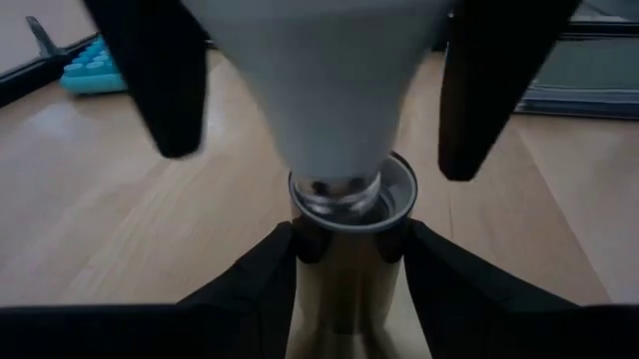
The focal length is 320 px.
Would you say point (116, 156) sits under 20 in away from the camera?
yes
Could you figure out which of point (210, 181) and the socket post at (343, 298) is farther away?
point (210, 181)
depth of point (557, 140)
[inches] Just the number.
9.8
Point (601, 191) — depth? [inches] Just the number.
8.0
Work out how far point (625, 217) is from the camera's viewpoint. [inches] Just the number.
7.3
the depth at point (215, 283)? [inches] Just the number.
2.6
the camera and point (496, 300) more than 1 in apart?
yes
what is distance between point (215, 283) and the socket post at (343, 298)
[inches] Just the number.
2.1
